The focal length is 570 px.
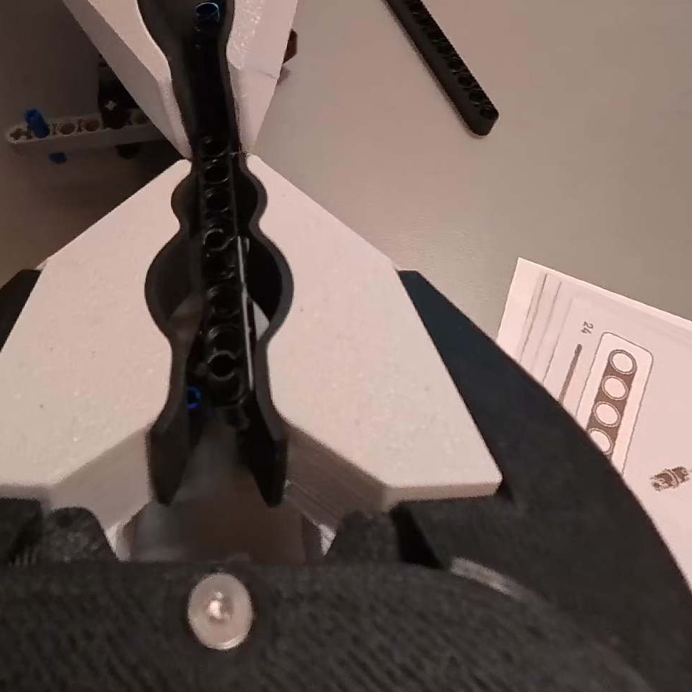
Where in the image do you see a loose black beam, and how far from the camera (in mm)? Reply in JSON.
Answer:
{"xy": [438, 49], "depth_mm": 208}

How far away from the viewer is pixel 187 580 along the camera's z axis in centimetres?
5.6

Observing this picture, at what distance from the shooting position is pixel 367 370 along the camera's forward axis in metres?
0.082

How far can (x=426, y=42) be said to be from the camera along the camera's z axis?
20.9cm

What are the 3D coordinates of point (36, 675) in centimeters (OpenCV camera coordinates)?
(-2.5, 2.6, 4.9)

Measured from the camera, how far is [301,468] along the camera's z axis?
7.6cm

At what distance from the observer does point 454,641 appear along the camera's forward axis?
0.190 feet

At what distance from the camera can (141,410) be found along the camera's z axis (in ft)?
0.234

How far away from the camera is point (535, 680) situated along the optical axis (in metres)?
0.057

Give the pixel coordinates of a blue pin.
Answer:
[205, 13]

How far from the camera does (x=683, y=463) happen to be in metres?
0.182
